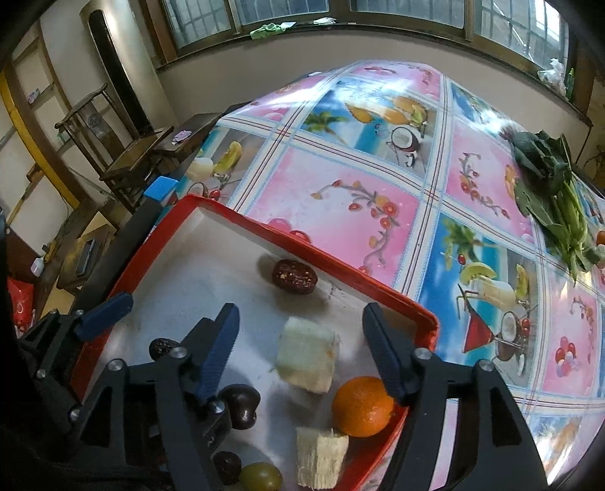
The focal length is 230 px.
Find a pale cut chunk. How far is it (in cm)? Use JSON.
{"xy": [307, 355], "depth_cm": 9.7}
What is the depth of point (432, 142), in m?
0.180
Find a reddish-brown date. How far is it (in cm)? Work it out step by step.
Pixel: (294, 277)
Edges: (273, 268), (315, 286)
Size in pixels = sqrt((315 - 273)^2 + (286 - 268)^2) = 46 px
Actual size: about 2.7 cm
Depth = focal length * actual size / size in pixels = 230 * 2.7 / 46 = 13.5 cm
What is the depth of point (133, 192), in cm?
139.6
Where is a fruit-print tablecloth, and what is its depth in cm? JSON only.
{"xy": [340, 200], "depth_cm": 16.9}
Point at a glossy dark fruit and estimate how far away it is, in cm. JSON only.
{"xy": [242, 406], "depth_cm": 9.5}
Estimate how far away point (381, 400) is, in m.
0.084
